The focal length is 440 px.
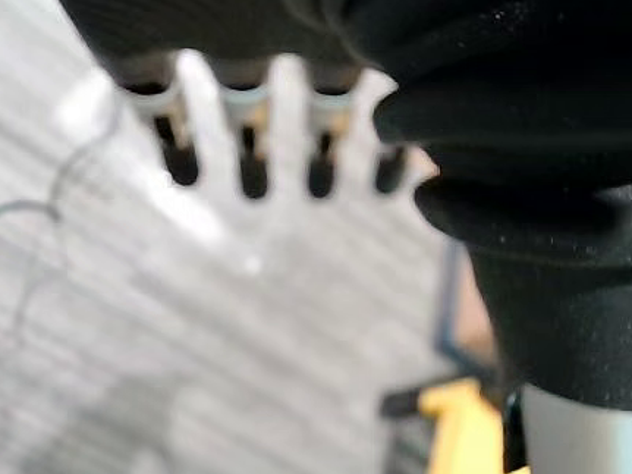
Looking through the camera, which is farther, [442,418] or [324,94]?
[442,418]

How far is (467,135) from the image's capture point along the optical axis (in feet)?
0.227

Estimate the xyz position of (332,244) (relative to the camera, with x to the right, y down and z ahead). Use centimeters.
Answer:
(3.1, 1.6, 86.9)

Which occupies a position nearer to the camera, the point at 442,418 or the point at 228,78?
the point at 228,78

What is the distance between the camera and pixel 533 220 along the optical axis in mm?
70

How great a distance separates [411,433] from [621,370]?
0.779m

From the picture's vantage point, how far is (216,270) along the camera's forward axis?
2.284ft

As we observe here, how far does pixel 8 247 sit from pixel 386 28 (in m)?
0.612

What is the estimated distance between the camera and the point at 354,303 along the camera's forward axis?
833 millimetres

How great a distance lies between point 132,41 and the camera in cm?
9.4

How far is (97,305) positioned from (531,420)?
0.585m

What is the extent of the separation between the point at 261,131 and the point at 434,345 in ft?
2.560

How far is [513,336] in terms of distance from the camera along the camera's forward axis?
8.5cm

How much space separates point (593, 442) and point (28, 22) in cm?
86.4

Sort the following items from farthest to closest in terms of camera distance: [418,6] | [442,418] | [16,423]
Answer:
[442,418]
[16,423]
[418,6]

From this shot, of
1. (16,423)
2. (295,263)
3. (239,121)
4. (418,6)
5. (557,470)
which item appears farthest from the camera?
(295,263)

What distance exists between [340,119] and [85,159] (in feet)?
2.022

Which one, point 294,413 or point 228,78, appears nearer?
point 228,78

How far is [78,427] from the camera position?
490mm

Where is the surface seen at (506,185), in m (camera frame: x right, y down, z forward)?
(0.030, -0.008, 0.076)

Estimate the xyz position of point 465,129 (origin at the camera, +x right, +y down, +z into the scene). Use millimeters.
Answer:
(21, -15, 68)

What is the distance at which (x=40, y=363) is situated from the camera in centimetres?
49.7

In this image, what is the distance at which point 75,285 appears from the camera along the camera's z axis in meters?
0.559
